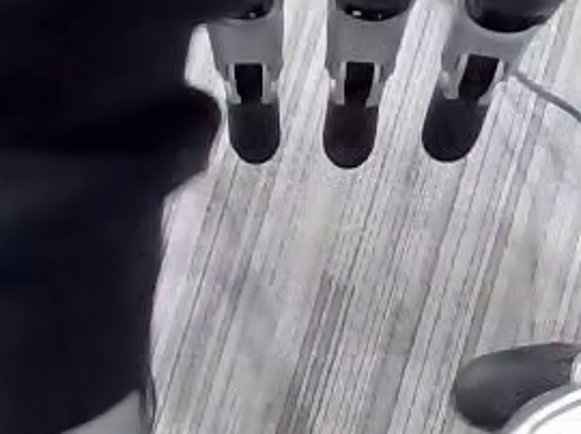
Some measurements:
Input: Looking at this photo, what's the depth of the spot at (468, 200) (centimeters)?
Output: Approximately 61.7 cm.
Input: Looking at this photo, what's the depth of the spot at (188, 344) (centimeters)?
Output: Approximately 63.2 cm.
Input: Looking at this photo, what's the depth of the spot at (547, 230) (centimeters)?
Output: Approximately 59.6 cm.
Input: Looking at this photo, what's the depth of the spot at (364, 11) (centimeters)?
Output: Approximately 12.3 cm.
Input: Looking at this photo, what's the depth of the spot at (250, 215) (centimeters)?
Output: Approximately 65.4 cm.
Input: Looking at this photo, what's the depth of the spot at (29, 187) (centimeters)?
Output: Approximately 5.4 cm.
